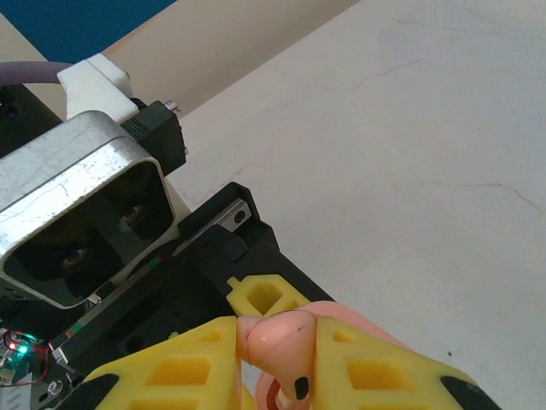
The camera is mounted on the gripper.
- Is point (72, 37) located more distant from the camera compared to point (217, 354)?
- Yes.
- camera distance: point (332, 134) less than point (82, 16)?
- Yes.
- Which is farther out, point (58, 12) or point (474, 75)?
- Probably point (58, 12).
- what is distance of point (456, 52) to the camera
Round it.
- Looks like 42 cm.
